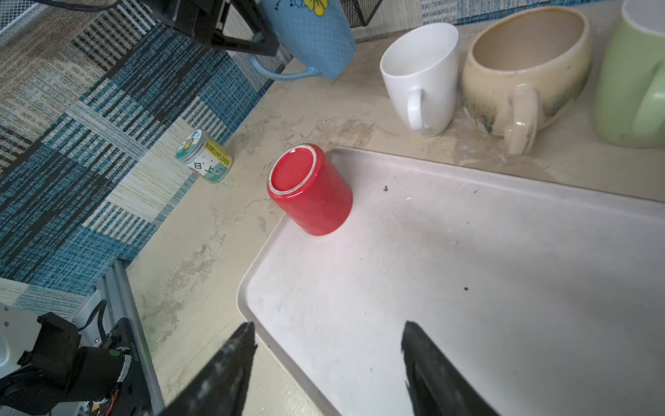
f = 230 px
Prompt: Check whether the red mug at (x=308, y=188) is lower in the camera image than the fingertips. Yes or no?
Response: no

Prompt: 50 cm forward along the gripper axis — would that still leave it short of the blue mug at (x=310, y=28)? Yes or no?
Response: no

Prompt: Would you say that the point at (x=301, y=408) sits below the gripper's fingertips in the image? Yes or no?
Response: yes

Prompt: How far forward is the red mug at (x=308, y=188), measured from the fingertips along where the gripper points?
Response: 18 cm

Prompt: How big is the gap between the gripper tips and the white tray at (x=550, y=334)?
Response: 19 cm

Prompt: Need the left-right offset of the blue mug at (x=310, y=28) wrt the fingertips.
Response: 2 cm to the left

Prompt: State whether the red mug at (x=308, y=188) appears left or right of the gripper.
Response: left

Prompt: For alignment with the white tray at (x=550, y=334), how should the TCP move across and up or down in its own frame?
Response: 17 cm to the right / 7 cm down

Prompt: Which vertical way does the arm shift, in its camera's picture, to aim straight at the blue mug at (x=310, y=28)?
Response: up

